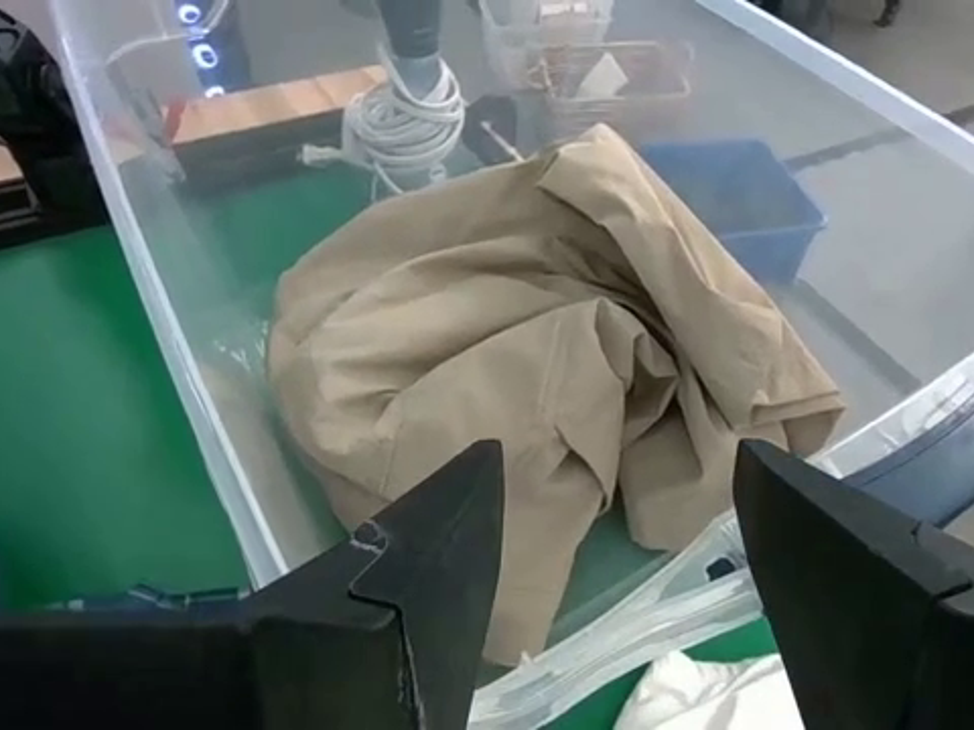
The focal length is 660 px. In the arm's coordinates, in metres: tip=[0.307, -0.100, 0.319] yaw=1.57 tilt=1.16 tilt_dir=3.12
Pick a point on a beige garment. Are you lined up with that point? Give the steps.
Beige garment: at (534, 333)
Going straight down, the gripper lands at: (609, 613)
Error right in the image ≈ -0.024 m
Error up in the image ≈ 0.184 m
Image right, in the arm's axes = (cos(yaw), sin(yaw)) = (cos(1.57), sin(1.57)) = (0.001, 1.000)
Image up, in the arm's axes = (-sin(yaw), cos(yaw)) = (-1.000, 0.001)
Move = error right * image right + error up * image up = -0.024 * (0.001, 1.000) + 0.184 * (-1.000, 0.001) = (-0.184, -0.024) m
Target = tip + move = (0.307, -0.100) + (-0.184, -0.024) = (0.123, -0.124) m
Length of the move = sqrt((-0.184)^2 + (-0.024)^2) = 0.186 m
Lined up (within 0.02 m)? 0.186 >= 0.02, so no
